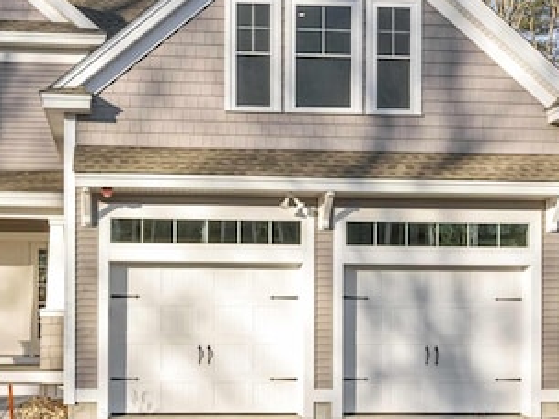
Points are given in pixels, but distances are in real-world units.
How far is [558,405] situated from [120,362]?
240 inches

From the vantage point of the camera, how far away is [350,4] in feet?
43.3

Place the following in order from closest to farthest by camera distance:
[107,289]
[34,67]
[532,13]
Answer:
[107,289] → [34,67] → [532,13]

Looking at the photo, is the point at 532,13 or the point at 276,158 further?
the point at 532,13

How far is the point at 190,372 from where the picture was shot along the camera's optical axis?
12.7m

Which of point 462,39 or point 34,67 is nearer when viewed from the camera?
point 462,39

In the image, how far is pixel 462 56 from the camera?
13484 mm

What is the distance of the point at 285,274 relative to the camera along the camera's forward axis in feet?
42.5

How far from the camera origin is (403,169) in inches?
507

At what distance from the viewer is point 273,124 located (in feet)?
43.0

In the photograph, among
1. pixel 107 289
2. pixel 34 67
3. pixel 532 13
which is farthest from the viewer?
pixel 532 13

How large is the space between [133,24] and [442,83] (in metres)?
4.41

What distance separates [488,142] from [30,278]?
8.49m

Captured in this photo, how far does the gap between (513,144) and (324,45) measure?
9.94 feet

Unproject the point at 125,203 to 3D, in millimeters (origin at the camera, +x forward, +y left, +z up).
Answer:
(12480, 2066, 86)

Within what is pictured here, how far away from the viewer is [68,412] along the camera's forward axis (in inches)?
481

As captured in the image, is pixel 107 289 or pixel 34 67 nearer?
pixel 107 289

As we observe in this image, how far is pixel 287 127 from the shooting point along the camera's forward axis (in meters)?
13.2

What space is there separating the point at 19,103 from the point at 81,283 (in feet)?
17.7

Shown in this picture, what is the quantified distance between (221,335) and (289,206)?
198 cm

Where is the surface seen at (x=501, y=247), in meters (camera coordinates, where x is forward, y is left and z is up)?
(13.40, -3.04, -0.52)

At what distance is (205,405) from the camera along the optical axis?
12.7 metres

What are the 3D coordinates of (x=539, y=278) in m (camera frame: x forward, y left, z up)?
(13.41, -3.56, -0.95)
